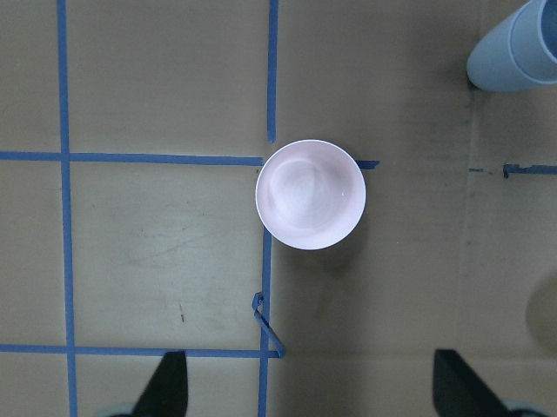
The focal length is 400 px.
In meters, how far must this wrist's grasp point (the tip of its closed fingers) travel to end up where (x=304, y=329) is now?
0.353

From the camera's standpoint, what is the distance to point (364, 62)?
462mm

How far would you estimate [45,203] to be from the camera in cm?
47.8

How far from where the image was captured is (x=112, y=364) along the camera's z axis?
1.651 ft

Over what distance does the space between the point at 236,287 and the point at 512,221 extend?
34.5 cm

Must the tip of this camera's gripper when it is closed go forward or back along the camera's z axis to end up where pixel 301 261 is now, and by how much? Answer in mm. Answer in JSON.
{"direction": "forward", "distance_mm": 330}

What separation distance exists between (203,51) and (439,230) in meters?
0.349

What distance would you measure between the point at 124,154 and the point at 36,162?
103 millimetres

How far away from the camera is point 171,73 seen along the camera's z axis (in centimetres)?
46.2

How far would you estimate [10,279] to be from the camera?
48.9cm

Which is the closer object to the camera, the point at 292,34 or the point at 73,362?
the point at 292,34

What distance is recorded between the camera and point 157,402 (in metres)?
0.112

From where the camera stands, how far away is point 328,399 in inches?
20.16

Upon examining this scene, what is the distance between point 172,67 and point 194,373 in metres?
0.373

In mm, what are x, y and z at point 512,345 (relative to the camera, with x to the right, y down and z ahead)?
(290, 174, 506)

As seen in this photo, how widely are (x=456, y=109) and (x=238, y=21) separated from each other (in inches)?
10.69

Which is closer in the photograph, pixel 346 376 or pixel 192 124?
pixel 192 124

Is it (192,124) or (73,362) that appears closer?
(192,124)

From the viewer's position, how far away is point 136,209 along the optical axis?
0.480m

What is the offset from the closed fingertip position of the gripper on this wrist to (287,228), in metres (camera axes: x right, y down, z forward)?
(-0.006, -0.034, 0.308)

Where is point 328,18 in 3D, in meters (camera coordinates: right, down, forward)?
(0.052, -0.215, 0.456)

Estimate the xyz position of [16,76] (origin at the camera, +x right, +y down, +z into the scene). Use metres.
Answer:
(-0.305, -0.151, 0.460)

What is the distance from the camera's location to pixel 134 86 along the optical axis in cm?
46.3

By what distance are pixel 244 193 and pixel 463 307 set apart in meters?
0.306

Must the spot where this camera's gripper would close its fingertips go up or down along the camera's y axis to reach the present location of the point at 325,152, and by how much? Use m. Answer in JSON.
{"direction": "up", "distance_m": 0.120}
